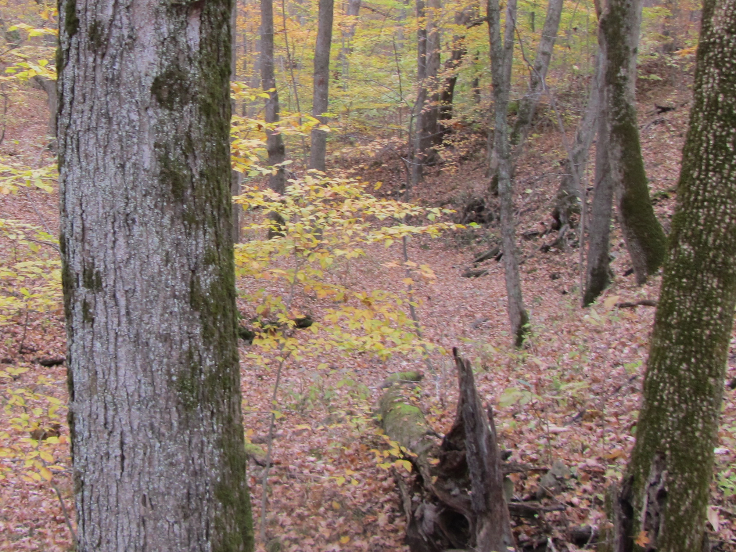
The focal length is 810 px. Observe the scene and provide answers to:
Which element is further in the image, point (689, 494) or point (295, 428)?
point (295, 428)

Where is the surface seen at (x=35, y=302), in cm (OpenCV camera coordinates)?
(-324, 27, 749)

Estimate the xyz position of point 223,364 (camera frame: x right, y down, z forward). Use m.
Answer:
(-0.47, 0.28, 2.55)

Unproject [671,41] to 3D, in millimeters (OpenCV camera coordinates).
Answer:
(7416, -5996, 21743)

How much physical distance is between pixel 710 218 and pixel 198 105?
114 inches

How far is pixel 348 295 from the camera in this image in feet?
25.1

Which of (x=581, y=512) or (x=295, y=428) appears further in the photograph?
(x=295, y=428)

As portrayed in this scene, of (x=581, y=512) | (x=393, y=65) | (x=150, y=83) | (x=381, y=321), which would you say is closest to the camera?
(x=150, y=83)

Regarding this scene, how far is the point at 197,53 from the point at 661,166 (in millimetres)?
15971

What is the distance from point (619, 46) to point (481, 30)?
9.95m

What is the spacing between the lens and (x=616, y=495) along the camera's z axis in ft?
15.0

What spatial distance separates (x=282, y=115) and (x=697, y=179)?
1647cm

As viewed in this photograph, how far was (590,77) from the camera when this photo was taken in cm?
1855

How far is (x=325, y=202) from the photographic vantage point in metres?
8.37

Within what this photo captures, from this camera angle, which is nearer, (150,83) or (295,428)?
(150,83)

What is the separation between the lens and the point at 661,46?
2177cm

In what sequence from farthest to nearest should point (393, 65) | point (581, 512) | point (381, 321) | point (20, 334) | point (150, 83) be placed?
point (393, 65)
point (20, 334)
point (381, 321)
point (581, 512)
point (150, 83)

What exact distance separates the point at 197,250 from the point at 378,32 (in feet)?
60.8

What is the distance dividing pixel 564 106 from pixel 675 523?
58.8 ft

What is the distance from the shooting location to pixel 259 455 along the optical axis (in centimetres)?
777

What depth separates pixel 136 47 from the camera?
230 cm

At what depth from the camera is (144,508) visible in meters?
2.47

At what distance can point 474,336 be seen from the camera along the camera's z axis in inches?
471
